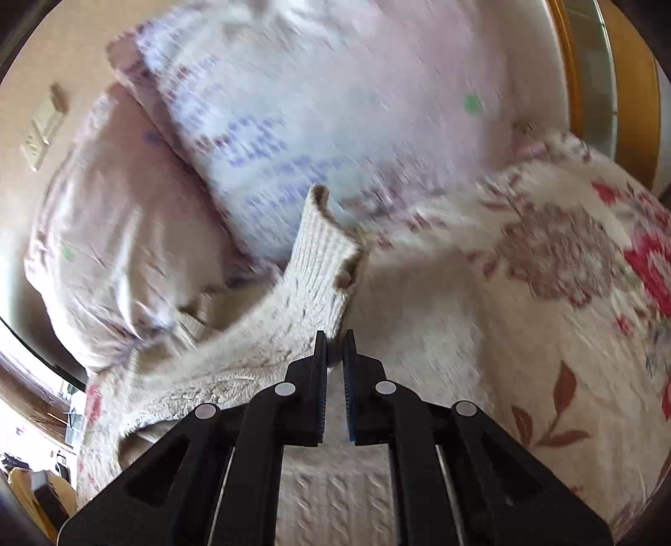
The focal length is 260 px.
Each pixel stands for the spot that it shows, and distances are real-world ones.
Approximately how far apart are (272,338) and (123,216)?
0.764 ft

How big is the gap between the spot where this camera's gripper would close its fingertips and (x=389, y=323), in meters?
0.039

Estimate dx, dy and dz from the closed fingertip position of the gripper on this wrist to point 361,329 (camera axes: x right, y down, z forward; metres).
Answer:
(0.015, -0.003, 0.023)

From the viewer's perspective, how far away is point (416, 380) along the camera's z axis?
0.122 m

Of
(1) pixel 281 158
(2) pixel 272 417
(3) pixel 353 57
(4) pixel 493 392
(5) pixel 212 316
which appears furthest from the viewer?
(5) pixel 212 316

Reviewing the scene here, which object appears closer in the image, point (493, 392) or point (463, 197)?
point (493, 392)

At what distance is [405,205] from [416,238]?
0.177 ft

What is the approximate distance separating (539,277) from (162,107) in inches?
16.28

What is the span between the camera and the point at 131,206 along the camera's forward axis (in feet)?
0.703

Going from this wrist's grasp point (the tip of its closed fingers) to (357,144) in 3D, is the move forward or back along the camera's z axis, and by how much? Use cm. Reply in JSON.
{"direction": "forward", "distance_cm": 8.0}

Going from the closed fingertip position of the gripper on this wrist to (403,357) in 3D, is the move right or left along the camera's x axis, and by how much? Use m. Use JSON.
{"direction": "right", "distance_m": 0.037}

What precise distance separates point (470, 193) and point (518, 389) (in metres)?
0.209

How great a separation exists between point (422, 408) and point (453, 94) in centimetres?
24.1

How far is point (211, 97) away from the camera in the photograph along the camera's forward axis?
0.603ft

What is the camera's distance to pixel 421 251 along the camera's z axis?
0.228 meters

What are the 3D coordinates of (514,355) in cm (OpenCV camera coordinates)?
(11.8, 5.4, 13.2)

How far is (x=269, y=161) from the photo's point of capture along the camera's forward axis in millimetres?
221

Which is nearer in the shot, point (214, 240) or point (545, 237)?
point (545, 237)

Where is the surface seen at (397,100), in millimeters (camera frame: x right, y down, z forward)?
(54, -146, 179)

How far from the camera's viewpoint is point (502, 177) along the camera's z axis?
246 millimetres

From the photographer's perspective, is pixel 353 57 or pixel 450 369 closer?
pixel 450 369

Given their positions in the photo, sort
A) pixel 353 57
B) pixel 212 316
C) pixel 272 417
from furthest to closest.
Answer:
pixel 212 316 > pixel 353 57 > pixel 272 417

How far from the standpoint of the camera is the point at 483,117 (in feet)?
0.619

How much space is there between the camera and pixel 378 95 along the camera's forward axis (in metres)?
0.176

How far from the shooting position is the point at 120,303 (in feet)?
0.857

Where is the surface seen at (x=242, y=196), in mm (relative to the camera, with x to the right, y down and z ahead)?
(-97, -80, 251)

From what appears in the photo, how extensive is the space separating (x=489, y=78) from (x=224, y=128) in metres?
0.263
